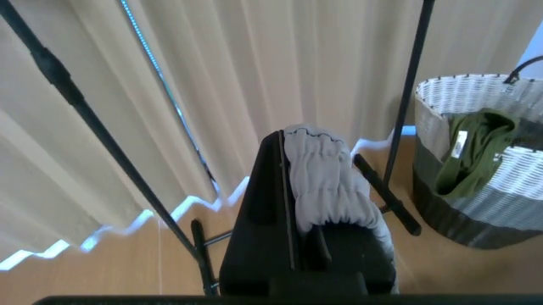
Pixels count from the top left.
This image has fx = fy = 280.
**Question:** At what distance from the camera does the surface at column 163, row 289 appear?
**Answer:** 975 millimetres

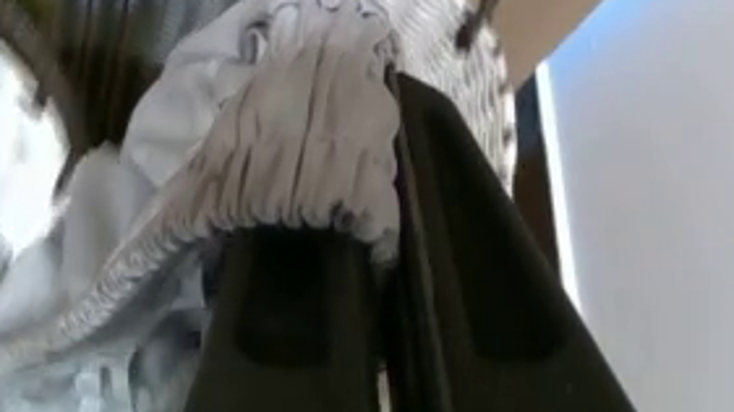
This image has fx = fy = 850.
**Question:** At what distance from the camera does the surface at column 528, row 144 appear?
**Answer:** 1108 millimetres

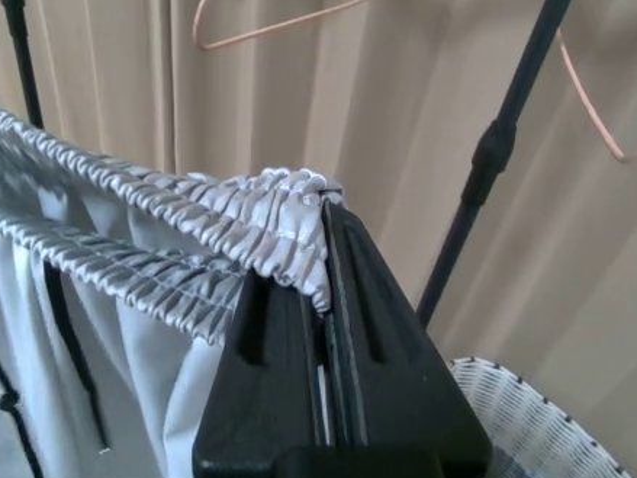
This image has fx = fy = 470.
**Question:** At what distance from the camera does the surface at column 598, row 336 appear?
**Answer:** 857 millimetres

